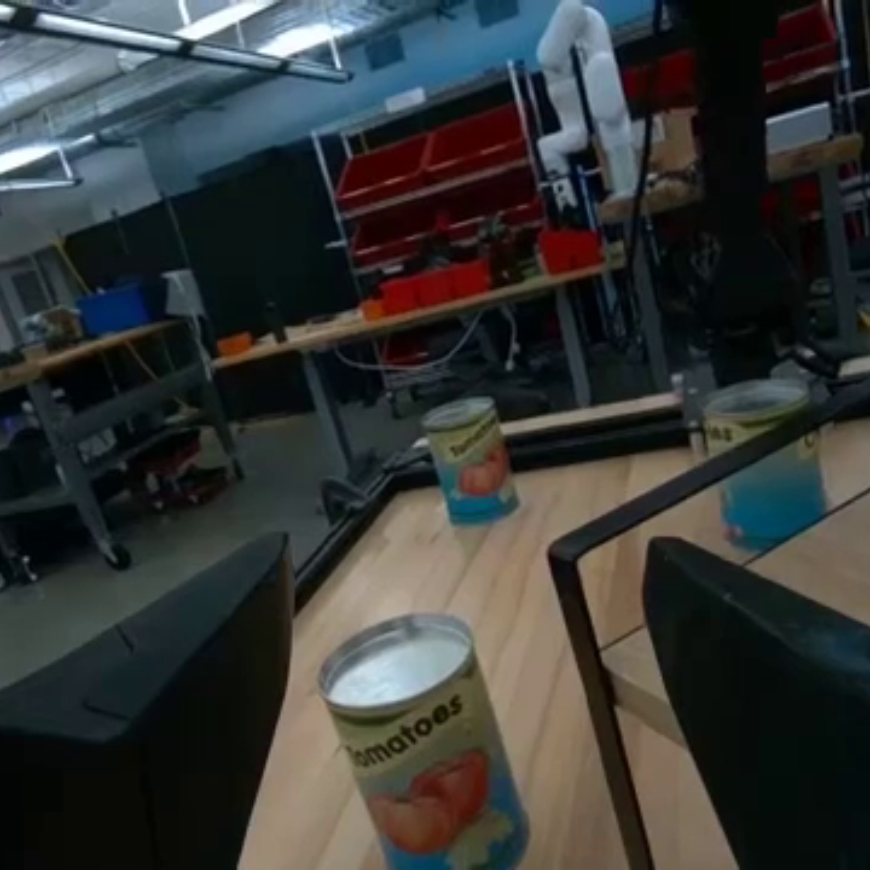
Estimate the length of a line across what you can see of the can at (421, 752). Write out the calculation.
Actual size ≈ 6.2 cm
Edge pixels: (353, 773), (499, 729)
Size in pixels = √((499 − 353)² + (773 − 729)²) = 152 px
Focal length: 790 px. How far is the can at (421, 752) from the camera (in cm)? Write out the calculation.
Depth = focal length × actual size / size in pixels = 790 × 6.2 / 152 = 32.2 cm
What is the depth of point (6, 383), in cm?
331.3
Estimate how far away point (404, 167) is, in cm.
374.6
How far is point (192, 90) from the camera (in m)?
4.86
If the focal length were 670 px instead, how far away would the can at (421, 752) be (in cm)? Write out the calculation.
Depth = focal length × actual size / size in pixels = 670 × 6.2 / 152 = 27.3 cm
